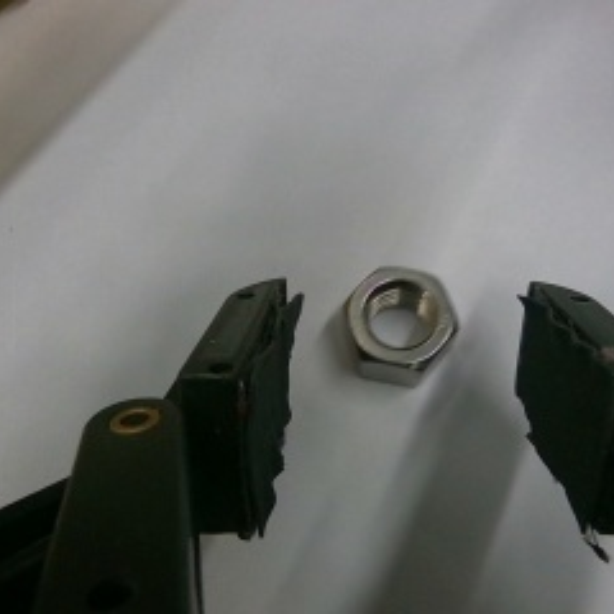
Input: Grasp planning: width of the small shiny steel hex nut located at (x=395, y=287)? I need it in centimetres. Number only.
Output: 2.1
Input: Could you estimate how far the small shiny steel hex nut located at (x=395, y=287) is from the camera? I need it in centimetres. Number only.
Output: 11.4
